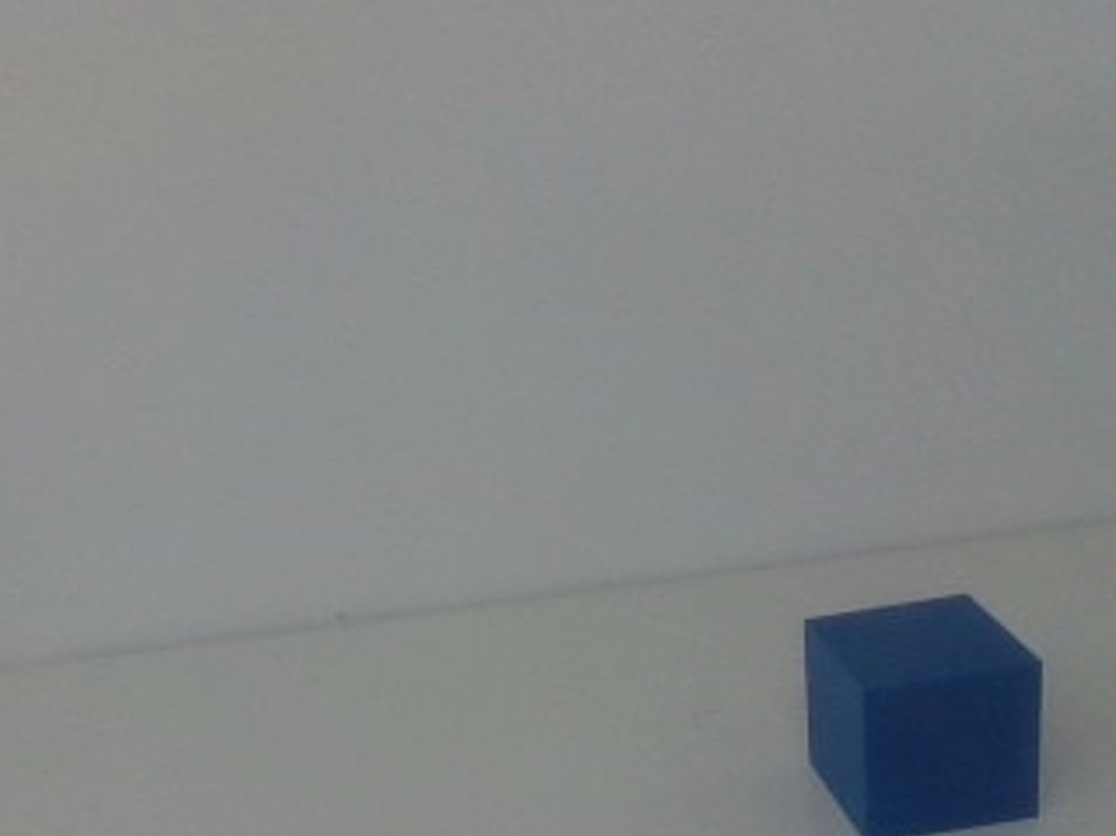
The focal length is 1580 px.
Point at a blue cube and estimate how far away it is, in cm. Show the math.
Position in the image: (921, 722)
Endpoints: (809, 735), (1041, 700)
Span in pixels = sqrt((1041 - 809)^2 + (735 - 700)^2) = 235 px
Physical span: about 6.5 cm
Distance from the camera = focal length * physical span / span in pixels = 1580 * 6.5 / 235 = 43.7 cm
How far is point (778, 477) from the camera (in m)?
0.61
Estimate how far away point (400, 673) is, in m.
0.58
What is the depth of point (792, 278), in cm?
58.5
